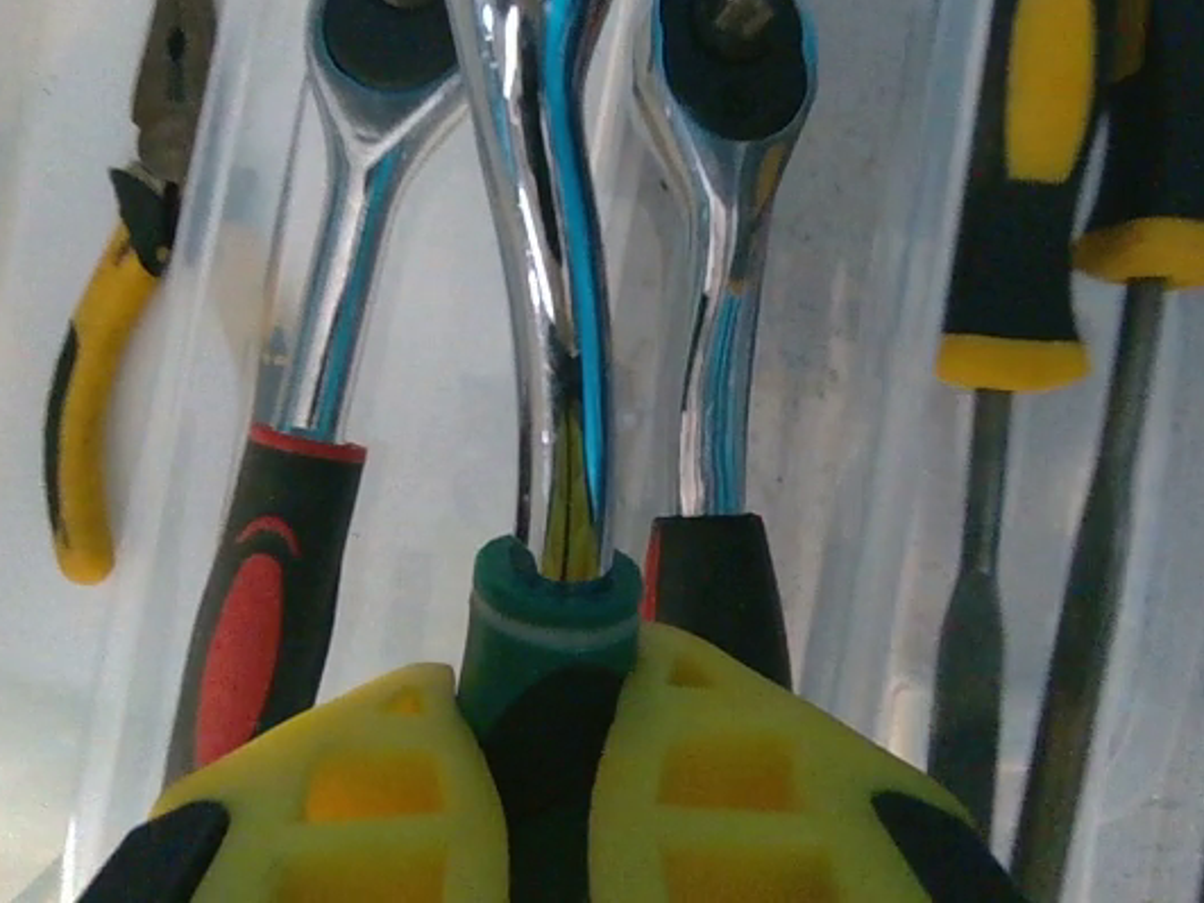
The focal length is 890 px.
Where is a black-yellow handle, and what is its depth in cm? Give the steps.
Location: (1010, 334)
Edges: (978, 110), (1095, 118)
Apparent size = √((1095 - 978)² + (118 - 110)²) = 117 px
Real size ≈ 1.2 cm
Distance = focal length · real size / apparent size = 890 · 1.2 / 117 = 9.1 cm
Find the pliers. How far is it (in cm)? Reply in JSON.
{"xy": [173, 73], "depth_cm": 20.9}
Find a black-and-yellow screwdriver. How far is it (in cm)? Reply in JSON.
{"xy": [1159, 223], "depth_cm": 9.3}
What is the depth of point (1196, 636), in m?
0.210
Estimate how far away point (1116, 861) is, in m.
0.208
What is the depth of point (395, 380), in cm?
21.5
